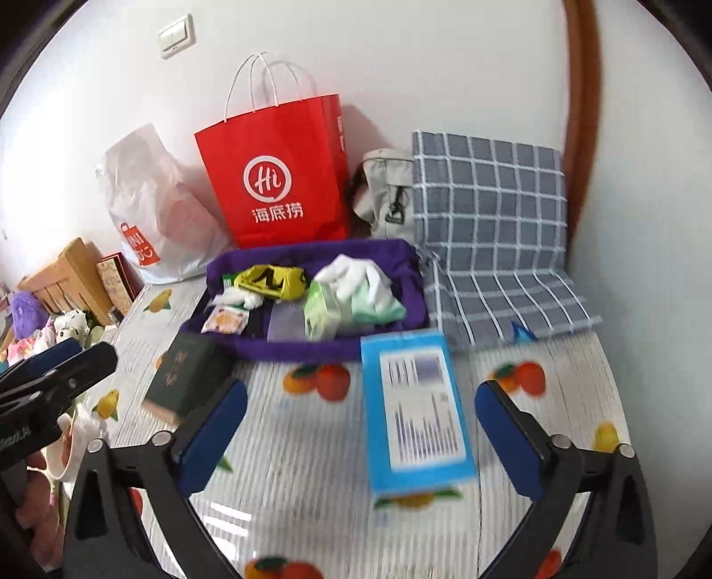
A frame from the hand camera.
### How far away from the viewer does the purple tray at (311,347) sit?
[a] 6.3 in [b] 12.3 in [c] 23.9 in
[b]

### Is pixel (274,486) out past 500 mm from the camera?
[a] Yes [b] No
[b]

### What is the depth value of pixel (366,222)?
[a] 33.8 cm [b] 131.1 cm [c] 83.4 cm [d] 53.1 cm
[d]

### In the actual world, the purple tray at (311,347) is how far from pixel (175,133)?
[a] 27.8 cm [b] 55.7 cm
[b]

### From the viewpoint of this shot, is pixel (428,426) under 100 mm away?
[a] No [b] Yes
[a]

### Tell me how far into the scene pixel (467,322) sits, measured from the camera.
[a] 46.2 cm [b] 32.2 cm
[b]

